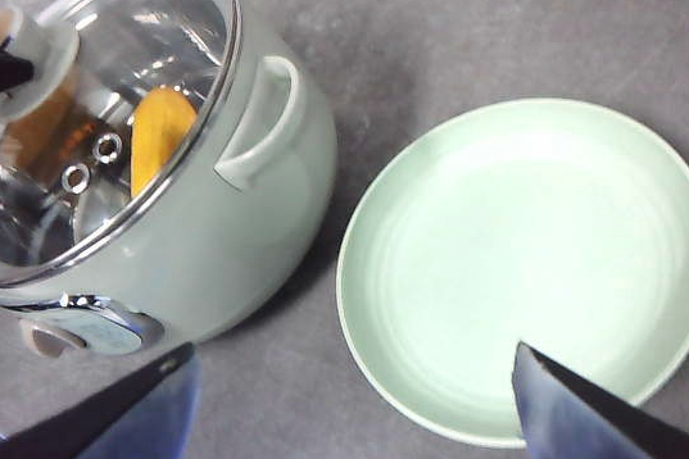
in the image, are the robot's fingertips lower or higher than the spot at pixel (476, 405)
higher
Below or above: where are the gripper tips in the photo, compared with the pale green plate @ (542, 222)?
below
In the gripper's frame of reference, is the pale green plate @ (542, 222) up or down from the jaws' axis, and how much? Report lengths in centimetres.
3.5 down
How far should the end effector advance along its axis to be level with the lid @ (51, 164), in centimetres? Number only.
28.5
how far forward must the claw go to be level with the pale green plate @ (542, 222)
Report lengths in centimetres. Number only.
19.9
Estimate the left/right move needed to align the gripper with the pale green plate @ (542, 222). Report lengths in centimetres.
10.7 right
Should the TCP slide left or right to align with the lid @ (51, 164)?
left
